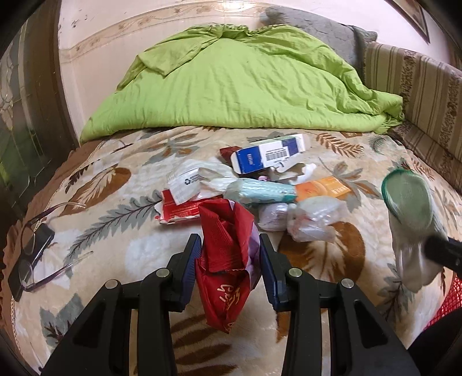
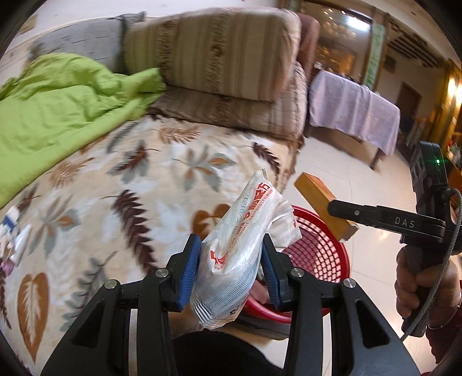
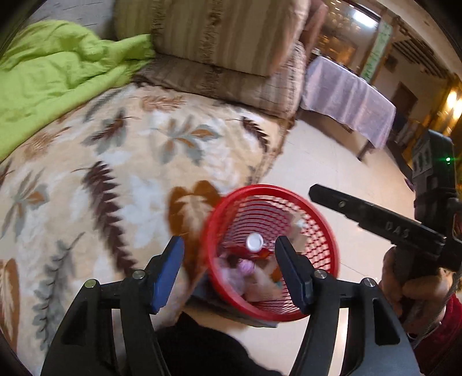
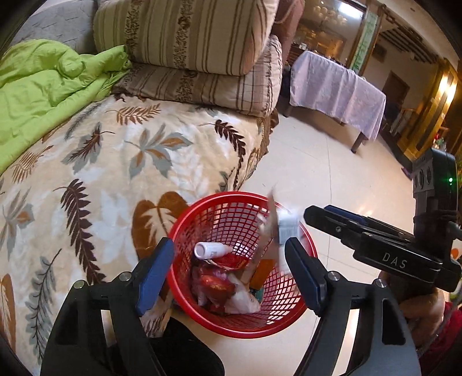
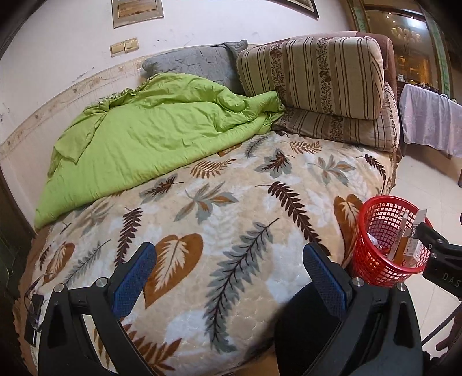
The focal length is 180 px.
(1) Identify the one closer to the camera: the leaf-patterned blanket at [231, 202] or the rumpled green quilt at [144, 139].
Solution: The leaf-patterned blanket
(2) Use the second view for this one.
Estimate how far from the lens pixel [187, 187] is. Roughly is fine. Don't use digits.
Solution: Thirty-four centimetres
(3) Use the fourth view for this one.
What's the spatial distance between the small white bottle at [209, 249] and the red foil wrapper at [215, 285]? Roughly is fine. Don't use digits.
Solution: Six centimetres
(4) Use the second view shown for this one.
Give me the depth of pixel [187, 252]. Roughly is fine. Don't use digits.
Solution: Nine centimetres
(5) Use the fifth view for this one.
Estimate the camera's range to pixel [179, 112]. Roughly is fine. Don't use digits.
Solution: Seventy-four centimetres
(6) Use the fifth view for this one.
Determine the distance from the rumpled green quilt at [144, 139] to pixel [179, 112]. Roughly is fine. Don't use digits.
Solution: Twenty-one centimetres
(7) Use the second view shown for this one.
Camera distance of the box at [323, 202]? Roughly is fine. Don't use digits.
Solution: Twenty centimetres
